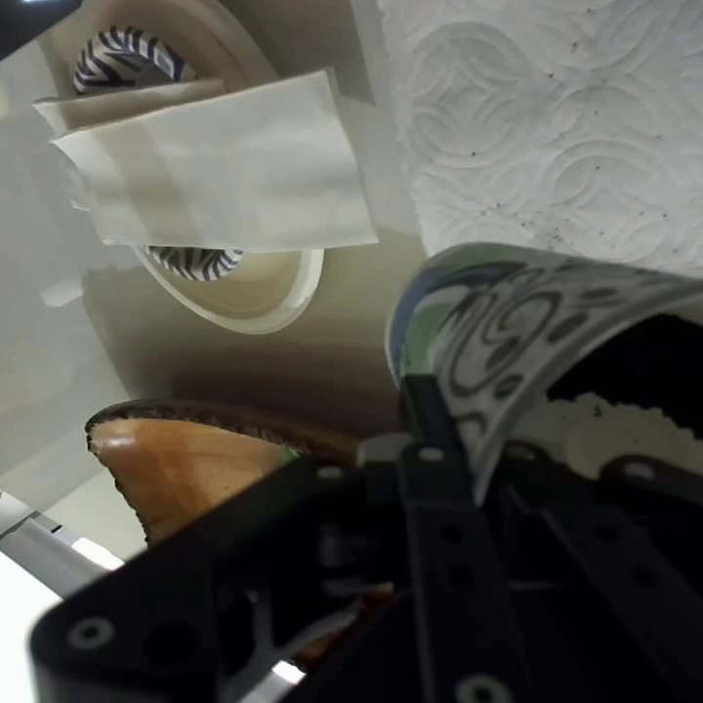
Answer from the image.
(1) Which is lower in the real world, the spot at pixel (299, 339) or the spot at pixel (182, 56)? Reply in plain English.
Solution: It's the spot at pixel (299, 339).
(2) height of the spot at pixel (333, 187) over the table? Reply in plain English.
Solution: It's 2.8 cm up.
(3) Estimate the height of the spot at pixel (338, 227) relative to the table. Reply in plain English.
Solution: It's 2.8 cm up.
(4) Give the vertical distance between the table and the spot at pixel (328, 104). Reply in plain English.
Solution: It's 2.8 cm up.
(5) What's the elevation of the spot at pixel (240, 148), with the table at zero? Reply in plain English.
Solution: Its height is 3.8 cm.
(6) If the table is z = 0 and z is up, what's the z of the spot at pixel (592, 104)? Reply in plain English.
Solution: Its height is 0.0 cm.
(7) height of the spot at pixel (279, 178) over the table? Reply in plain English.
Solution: It's 3.4 cm up.
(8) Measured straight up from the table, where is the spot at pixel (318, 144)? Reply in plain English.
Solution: It's 3.0 cm up.
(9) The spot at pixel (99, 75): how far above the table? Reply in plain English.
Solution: It's 3.0 cm up.
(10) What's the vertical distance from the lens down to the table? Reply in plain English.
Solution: It's 26.0 cm up.
